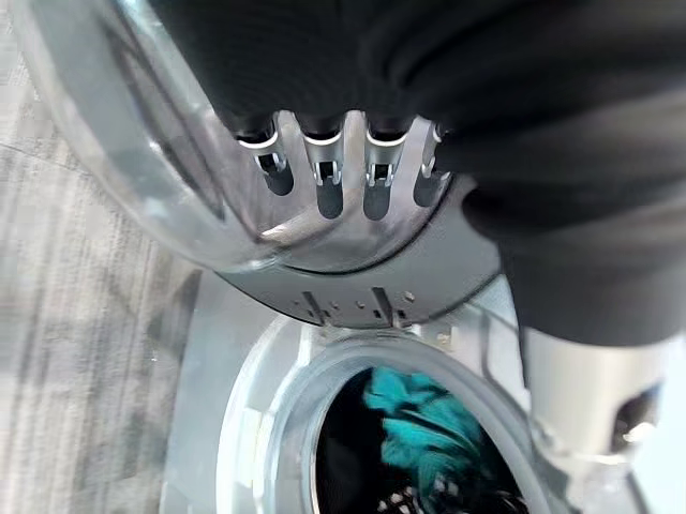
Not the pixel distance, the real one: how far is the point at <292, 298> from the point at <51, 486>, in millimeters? 432mm
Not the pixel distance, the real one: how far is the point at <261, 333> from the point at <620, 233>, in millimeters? 440mm
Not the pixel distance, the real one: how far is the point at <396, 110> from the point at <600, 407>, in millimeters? 81mm
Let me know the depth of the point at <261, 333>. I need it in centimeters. 45.3cm
